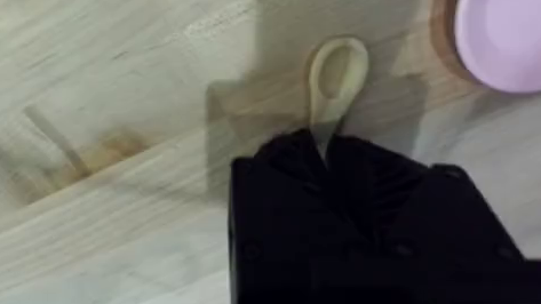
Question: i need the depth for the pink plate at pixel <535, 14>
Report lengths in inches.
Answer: Around 7.2 in.

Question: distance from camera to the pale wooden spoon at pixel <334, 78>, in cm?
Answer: Around 19.7 cm.

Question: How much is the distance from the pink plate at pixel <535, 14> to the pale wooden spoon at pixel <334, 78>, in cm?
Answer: Around 8.9 cm.

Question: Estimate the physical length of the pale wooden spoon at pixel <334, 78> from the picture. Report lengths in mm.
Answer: Around 46 mm.

